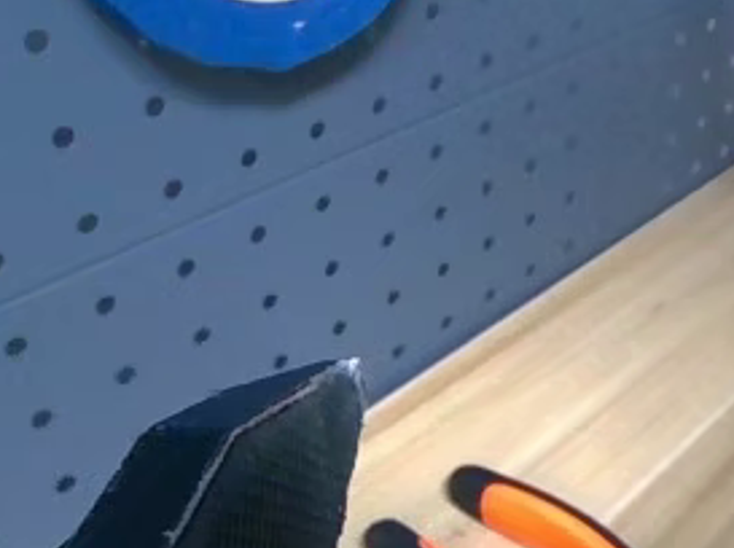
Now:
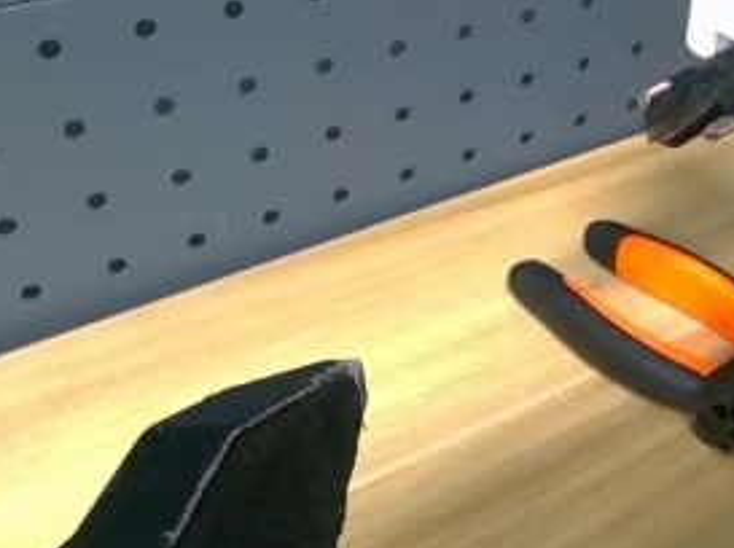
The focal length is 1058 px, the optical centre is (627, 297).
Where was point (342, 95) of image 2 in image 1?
[149, 398]
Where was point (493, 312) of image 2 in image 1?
out of view
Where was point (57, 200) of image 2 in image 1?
out of view
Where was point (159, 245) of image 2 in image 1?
out of view
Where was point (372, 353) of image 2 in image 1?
out of view
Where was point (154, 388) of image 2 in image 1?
out of view
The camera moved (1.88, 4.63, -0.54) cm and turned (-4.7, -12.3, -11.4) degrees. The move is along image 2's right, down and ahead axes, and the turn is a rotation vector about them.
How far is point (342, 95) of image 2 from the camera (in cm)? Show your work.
Same point in image 1: (149, 398)
Lens distortion: small
With the camera's turn undone = (149, 398) rotated by (4.7, 12.3, 11.4) degrees = (400, 239)
Disparity in y = 239 − 95 = 144 px
Pixels from centre = 239 − 297 = -58 px
Depth = (focal length × move down − pixels from centre × move ahead) / disparity = (1058 × 4.63 − (-58) × (-0.54)) / 144 = (4898.54 − 31.32) / 144 = 4867.22 / 144 = 33.8 cm
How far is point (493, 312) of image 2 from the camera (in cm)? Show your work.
Same point in image 1: out of view, so can't triangulate
Estimated depth ≈ 34.0 cm
